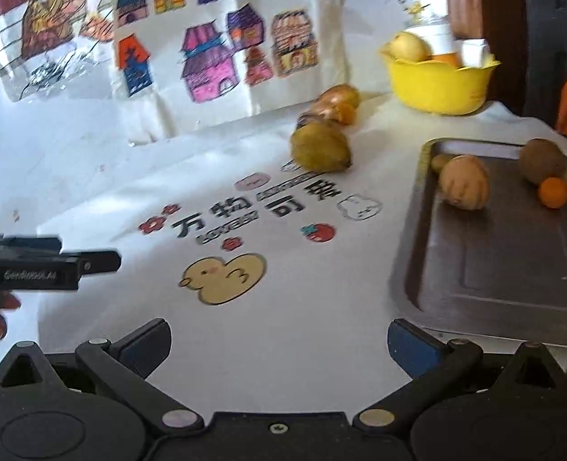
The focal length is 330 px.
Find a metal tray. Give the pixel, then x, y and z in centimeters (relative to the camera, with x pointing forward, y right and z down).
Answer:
(509, 272), at (21.9, 17.7, 3.2)

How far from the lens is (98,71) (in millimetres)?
347

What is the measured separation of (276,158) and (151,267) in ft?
0.71

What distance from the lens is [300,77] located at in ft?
1.60

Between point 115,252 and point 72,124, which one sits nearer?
point 115,252

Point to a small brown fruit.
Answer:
(437, 162)

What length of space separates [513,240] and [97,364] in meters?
0.30

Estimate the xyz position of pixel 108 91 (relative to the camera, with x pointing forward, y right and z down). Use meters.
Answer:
(0.368, -0.226, -0.182)

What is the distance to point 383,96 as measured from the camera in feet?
1.91

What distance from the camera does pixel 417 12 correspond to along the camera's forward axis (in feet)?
1.52

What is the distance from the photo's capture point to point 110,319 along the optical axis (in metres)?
0.24

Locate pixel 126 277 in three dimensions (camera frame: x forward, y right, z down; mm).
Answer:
(284, -145, 42)

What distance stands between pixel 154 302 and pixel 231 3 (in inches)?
15.28

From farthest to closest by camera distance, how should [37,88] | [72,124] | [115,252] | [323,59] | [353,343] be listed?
[323,59], [72,124], [37,88], [115,252], [353,343]

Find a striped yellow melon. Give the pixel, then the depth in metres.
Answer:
[464,188], 0.269 metres

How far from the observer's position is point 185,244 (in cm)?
31.0

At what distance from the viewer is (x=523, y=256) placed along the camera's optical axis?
0.745 feet

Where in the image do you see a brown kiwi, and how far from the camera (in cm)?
(542, 161), 27.0 cm

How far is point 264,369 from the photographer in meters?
0.20

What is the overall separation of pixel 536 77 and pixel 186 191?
796 millimetres

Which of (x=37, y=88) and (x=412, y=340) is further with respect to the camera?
(x=37, y=88)
